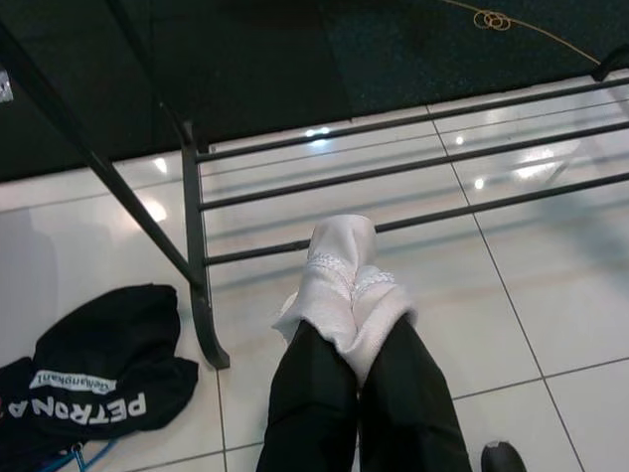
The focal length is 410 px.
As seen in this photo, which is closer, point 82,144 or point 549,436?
point 82,144

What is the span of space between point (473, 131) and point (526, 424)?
1.985 ft

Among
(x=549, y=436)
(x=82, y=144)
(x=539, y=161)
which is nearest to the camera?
(x=82, y=144)

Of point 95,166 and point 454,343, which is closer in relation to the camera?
point 95,166

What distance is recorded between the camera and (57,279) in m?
0.79

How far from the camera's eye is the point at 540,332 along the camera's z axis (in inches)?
27.87

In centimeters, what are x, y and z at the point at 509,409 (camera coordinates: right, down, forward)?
(31.9, 28.5, 65.2)

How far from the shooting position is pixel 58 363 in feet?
2.22

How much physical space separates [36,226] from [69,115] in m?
0.66

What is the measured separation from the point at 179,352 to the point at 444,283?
500 millimetres

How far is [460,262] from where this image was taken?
77.0 centimetres

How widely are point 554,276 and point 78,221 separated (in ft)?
3.15

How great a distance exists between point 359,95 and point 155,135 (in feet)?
1.57

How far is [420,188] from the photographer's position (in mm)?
847

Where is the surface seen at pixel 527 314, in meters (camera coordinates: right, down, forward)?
(0.386, 0.143, 0.723)

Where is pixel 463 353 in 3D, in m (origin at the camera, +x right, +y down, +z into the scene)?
(0.260, 0.204, 0.695)

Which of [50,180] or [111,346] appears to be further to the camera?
[50,180]

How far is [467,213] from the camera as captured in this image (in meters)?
0.69

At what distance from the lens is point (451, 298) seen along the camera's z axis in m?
0.74

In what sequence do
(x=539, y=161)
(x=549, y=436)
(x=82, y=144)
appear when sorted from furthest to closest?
(x=539, y=161), (x=549, y=436), (x=82, y=144)

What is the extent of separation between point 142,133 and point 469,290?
78.1 centimetres

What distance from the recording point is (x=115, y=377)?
665mm

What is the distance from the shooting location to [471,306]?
0.73 metres
